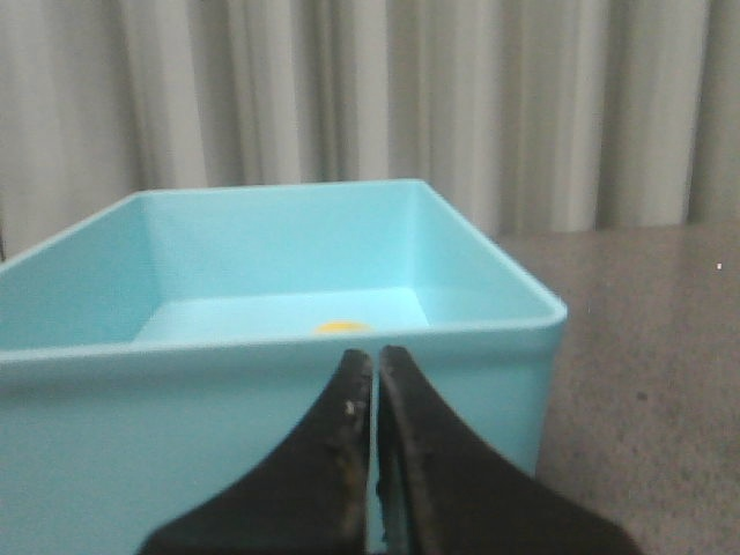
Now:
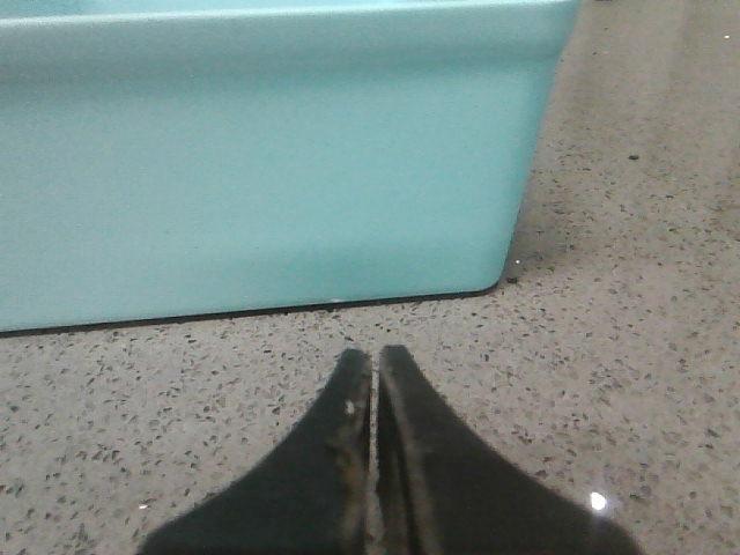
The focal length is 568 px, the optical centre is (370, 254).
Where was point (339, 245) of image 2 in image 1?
hidden
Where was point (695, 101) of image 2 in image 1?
[695, 334]
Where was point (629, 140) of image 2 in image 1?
[637, 377]
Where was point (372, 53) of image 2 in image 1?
hidden
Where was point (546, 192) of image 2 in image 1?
[564, 433]
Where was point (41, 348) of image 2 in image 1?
out of view
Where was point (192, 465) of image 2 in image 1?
out of view
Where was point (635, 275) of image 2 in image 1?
[652, 526]
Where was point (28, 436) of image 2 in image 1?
out of view
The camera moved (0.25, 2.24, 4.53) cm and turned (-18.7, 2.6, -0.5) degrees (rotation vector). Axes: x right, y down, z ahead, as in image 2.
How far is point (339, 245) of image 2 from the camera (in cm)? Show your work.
In image 1: hidden, so can't triangulate
Depth by eye ≈ 18.2 cm
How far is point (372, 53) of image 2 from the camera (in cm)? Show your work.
In image 1: hidden, so can't triangulate
Depth by eye ≈ 14.5 cm
